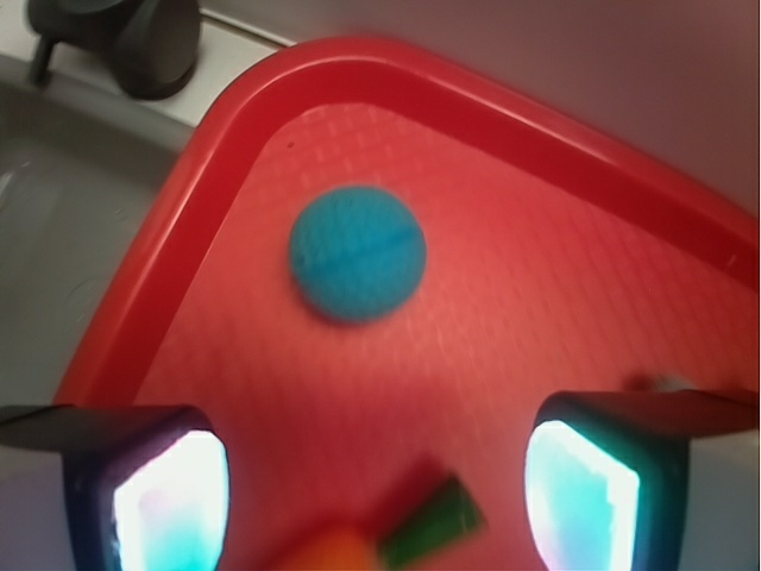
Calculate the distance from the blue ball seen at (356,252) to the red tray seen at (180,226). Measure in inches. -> Roughly 2.4 in.
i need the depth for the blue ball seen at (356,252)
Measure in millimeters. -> 103 mm from the camera.
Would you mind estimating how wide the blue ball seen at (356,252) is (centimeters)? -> 3.8 cm, roughly.
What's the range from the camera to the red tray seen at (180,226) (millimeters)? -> Depth: 125 mm.
